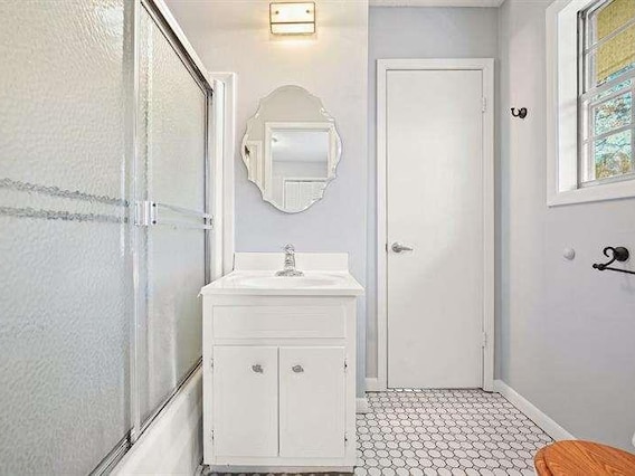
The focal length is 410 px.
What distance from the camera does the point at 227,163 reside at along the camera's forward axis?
2.20 metres

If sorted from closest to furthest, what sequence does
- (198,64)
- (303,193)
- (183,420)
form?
(183,420) → (198,64) → (303,193)

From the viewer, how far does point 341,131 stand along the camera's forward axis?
7.31 feet

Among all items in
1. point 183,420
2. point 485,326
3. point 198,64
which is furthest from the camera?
point 485,326

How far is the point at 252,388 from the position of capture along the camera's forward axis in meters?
1.56

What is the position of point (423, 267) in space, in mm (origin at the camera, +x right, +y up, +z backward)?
(676, -190, -2636)

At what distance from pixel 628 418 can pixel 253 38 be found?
240cm

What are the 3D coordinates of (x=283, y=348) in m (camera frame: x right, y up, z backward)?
(-0.13, -0.43, -1.57)

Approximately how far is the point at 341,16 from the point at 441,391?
229cm

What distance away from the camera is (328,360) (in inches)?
61.9

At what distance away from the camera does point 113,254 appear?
1070mm

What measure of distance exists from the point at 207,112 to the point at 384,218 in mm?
1249

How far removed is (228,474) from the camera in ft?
5.35

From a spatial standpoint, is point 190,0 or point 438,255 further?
point 438,255

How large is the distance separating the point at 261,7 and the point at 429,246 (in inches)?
67.6

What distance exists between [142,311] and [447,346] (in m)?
2.01

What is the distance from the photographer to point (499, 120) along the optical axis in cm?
261

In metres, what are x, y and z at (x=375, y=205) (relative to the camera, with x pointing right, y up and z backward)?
(0.37, 0.21, -2.64)

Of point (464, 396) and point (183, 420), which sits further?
point (464, 396)

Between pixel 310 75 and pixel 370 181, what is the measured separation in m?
0.78

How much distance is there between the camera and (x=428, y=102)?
8.69 ft

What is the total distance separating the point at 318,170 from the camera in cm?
221

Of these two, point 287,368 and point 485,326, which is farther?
point 485,326
